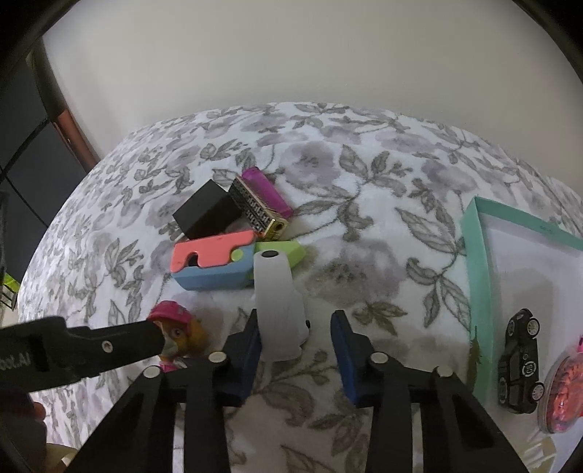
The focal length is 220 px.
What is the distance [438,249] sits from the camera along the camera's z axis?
0.152 meters

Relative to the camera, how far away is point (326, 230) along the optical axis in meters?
0.177

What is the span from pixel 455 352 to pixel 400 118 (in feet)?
1.047

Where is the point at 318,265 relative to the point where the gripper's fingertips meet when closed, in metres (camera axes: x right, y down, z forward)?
(0.016, -0.030, 0.032)

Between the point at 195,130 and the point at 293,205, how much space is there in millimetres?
315

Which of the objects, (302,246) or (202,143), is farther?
(202,143)

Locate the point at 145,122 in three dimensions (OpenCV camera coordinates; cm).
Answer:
(-49.8, -44.7, 51.9)

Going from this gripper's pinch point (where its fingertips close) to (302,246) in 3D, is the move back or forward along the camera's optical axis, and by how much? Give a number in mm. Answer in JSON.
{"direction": "forward", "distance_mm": 43}

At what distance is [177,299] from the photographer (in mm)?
163

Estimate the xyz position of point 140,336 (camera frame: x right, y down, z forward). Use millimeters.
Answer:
(-73, 38, 82)

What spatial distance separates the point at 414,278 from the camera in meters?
0.144

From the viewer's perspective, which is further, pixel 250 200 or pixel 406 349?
pixel 250 200

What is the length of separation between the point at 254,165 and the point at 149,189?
0.166 meters

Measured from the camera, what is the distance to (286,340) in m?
0.108

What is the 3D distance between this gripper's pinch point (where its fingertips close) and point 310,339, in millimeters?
19

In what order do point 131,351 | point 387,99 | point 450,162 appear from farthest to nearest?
point 387,99 > point 450,162 > point 131,351

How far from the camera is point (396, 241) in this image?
161 millimetres

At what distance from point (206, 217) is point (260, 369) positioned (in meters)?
0.126

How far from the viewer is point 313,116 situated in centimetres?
29.2

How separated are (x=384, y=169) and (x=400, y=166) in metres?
0.019

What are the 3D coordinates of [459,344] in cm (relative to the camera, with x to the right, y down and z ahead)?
(11.1, 6.0, 11.2)

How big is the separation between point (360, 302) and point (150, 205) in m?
0.270

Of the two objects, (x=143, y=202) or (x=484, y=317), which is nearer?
(x=484, y=317)

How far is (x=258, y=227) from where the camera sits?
17.0 cm

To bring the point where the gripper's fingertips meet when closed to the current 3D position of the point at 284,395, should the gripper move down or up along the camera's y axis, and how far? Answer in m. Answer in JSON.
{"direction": "down", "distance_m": 0.048}

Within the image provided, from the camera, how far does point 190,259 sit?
161mm

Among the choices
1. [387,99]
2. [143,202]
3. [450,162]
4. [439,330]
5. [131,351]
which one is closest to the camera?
[131,351]
